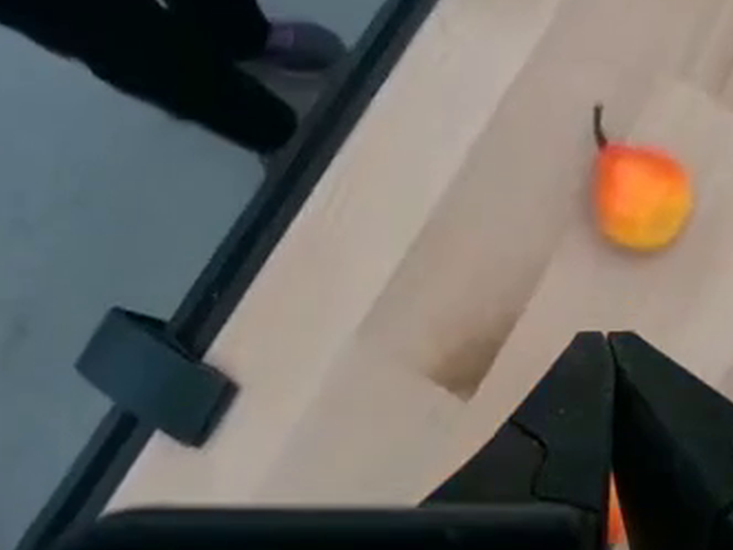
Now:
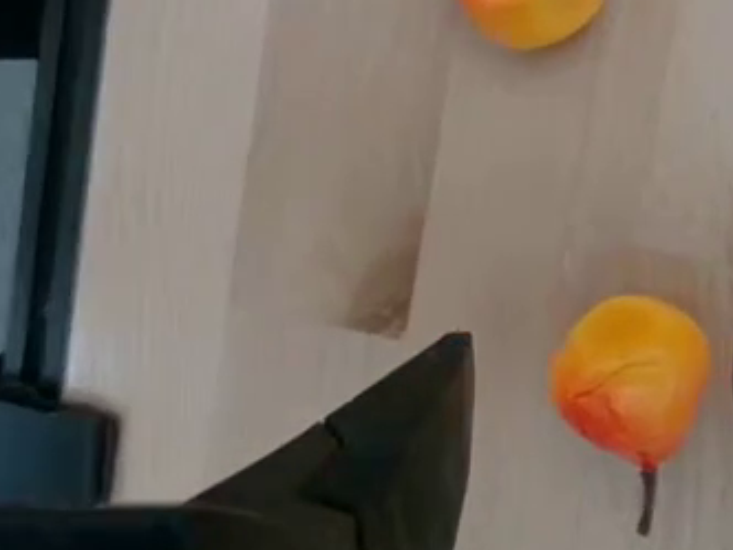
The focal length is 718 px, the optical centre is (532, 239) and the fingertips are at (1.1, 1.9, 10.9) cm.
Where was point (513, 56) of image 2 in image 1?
[611, 246]
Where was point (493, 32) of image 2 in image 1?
[611, 228]
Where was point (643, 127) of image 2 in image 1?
[678, 317]
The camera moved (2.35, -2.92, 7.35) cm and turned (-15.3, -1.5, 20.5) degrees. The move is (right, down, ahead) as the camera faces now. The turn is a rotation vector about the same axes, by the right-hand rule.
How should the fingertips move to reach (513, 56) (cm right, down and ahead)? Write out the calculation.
Same point in image 1: (611, 246)
Lens distortion: small
With the camera's turn undone = (611, 246) rotated by (15.3, 1.5, -20.5) degrees = (595, 21)
Parallax in x = 595 - 513 = 82 px
Pixels from centre = 595 - 532 = 63 px
Depth = (focal length × move right - pixels from centre × move ahead) / parallax = (718 × 2.35 - 63 × 7.35) / 82 = (1687.3 - 463.05) / 82 = 1224.25 / 82 = 14.9 cm
Right of the camera = (x - centre x) × depth / focal length = (513 - 532) × 14.9 / 718 = -0.4 cm
Down from the camera = (y - centre y) × depth / focal length = (56 - 239) × 14.9 / 718 = -3.8 cm
From the fingertips = (right, down, depth) - fingertips = (-0.4, -3.8, 14.9) - (1.1, 1.9, 10.9) = (-1.5, -5.7, 4.0) cm
Between the fingers? no
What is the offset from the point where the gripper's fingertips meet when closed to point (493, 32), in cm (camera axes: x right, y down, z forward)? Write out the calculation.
Same point in image 1: (611, 228)
Lens distortion: small
With the camera's turn undone = (611, 228) rotated by (15.3, 1.5, -20.5) degrees = (589, 2)
Parallax in x = 589 - 493 = 96 px
Pixels from centre = 589 - 532 = 57 px
Depth = (focal length × move right - pixels from centre × move ahead) / parallax = (718 × 2.35 - 57 × 7.35) / 96 = (1687.3 - 418.95) / 96 = 1268.35 / 96 = 13.2 cm
Right of the camera = (x - centre x) × depth / focal length = (493 - 532) × 13.2 / 718 = -0.7 cm
Down from the camera = (y - centre y) × depth / focal length = (32 - 239) × 13.2 / 718 = -3.8 cm
From the fingertips = (right, down, depth) - fingertips = (-0.7, -3.8, 13.2) - (1.1, 1.9, 10.9) = (-1.8, -5.7, 2.3) cm
Between the fingers? no
